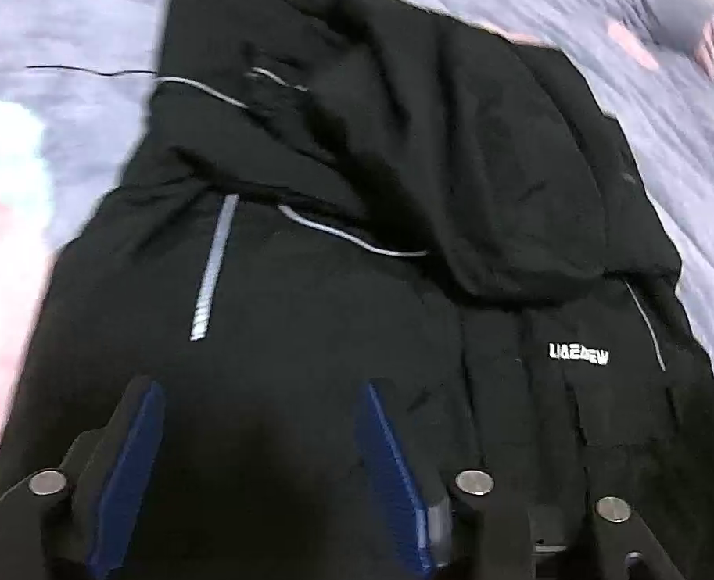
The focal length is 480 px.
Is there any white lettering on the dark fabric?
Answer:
Yes, there is a small line of white lettering on the right side of the fabric.
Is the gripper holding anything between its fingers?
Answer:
No, the gripper's fingers are open with nothing gripped between them, above the black garment.
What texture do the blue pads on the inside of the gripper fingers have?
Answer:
The blue pads have a fine ridged texture.
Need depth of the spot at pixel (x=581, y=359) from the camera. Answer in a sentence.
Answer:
The distance from the camera to the spot at pixel (x=581, y=359) comes out to 0.312 m.
